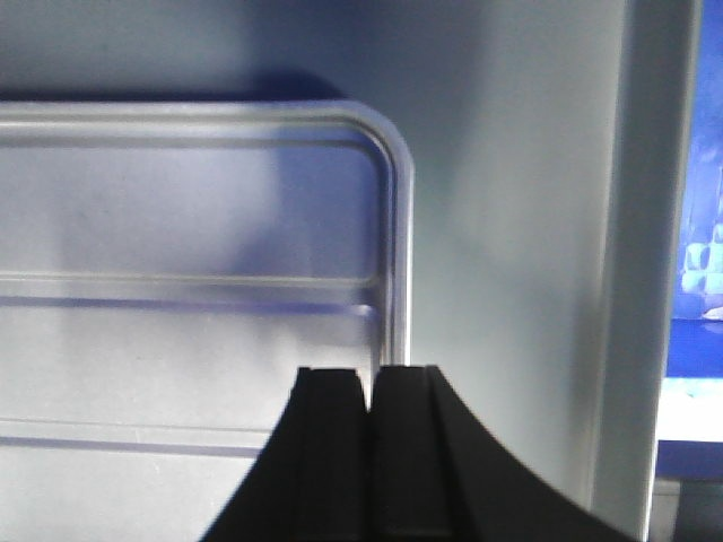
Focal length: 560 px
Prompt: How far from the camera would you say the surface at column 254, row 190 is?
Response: 5.2in

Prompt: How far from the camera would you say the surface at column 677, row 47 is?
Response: 5.4in

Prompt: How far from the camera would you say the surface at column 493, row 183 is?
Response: 5.7in

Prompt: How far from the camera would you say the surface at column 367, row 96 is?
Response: 5.5in

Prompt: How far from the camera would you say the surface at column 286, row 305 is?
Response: 5.4in

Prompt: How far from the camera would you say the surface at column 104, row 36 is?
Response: 5.3in

